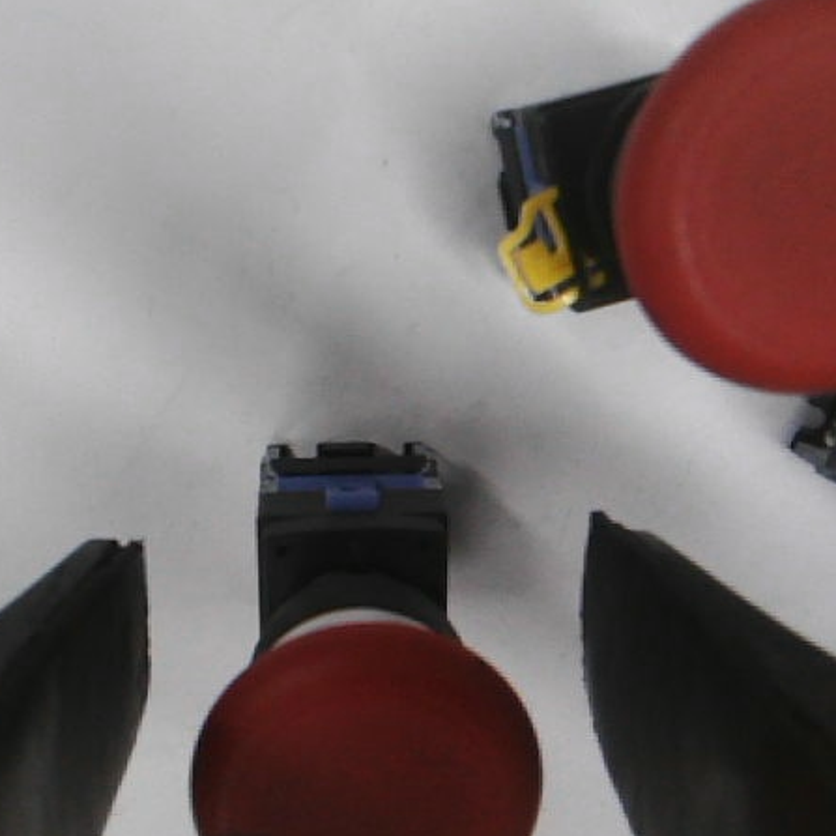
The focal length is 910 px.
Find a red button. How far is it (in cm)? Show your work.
Position in the image: (371, 749)
Edge pixels: (197, 749), (537, 749)
Span in pixels = 537 - 197 = 340 px
Real span: about 3.7 cm
Distance from the camera = focal length * real span / span in pixels = 910 * 3.7 / 340 = 9.9 cm
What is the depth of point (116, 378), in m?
0.165
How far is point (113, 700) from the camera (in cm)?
10.8
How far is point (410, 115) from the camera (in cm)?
15.7
